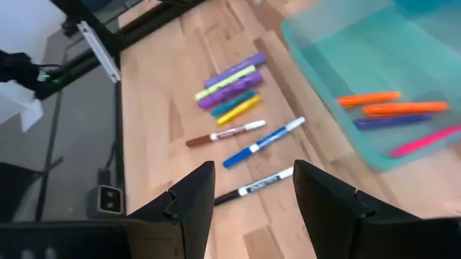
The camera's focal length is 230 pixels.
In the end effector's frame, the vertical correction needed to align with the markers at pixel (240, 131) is 0.075 metres down.
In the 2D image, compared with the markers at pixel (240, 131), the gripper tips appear lower.
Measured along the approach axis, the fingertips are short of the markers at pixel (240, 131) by 0.246 metres.
